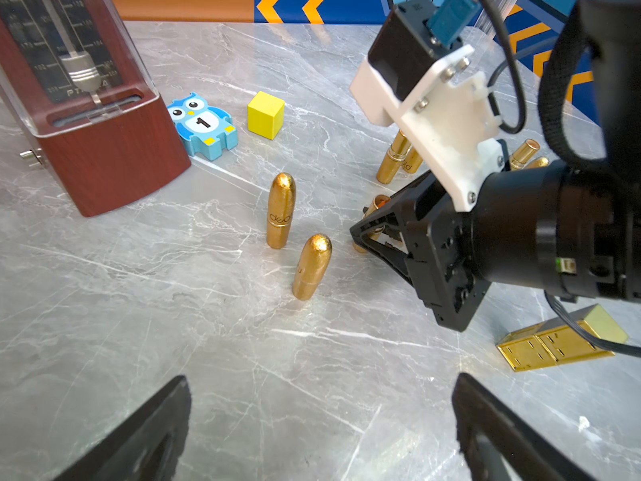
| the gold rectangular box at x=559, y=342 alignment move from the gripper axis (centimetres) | right by 16, down by 6 |
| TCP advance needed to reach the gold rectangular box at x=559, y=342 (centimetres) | 7 |
